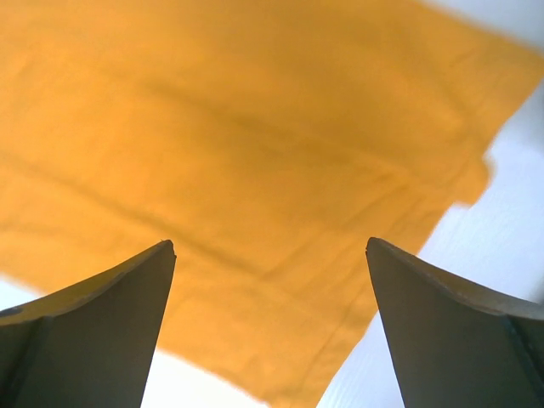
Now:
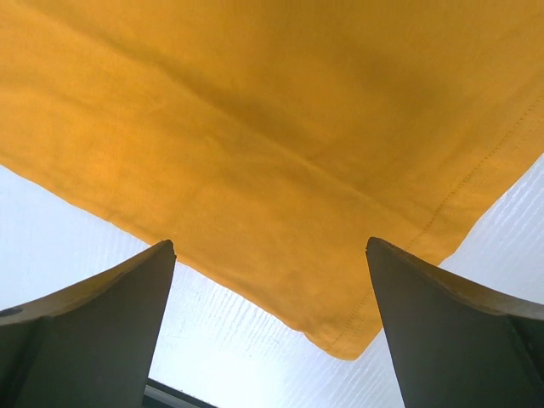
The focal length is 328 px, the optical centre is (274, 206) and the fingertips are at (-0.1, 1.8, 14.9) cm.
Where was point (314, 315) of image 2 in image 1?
[272, 387]
